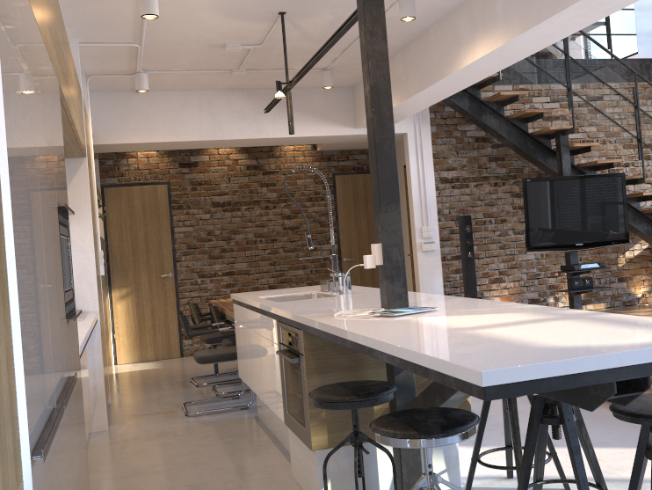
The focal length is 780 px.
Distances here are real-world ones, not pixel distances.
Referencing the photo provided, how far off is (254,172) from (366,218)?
1568 mm

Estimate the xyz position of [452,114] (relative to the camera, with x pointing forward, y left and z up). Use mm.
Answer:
(8570, -1410, 1444)

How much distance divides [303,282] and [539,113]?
145 inches

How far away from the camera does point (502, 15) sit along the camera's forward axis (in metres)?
4.99

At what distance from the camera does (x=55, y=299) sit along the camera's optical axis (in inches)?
95.8

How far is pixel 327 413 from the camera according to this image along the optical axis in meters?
3.58

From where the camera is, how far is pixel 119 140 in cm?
770

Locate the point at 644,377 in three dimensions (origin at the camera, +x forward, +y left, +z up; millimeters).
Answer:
(1879, -781, -326)

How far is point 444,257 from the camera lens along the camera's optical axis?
8.52 meters

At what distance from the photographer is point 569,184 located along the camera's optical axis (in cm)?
784

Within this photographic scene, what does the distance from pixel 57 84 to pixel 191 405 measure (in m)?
3.72

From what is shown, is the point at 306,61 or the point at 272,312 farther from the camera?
the point at 306,61

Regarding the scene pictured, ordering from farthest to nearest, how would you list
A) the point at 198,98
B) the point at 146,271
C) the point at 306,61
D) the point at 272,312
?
the point at 146,271 → the point at 198,98 → the point at 306,61 → the point at 272,312

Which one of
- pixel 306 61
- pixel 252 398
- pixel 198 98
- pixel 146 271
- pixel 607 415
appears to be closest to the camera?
pixel 607 415

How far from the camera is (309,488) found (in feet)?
12.3

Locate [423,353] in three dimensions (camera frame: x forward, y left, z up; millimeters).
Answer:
(2069, -259, -288)

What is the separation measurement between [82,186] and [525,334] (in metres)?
4.29

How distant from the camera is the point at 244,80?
299 inches

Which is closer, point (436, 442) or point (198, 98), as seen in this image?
point (436, 442)

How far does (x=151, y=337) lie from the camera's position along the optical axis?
945 centimetres

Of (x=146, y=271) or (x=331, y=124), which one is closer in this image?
(x=331, y=124)

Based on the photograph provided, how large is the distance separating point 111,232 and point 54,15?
20.1ft

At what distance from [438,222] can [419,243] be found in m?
0.32
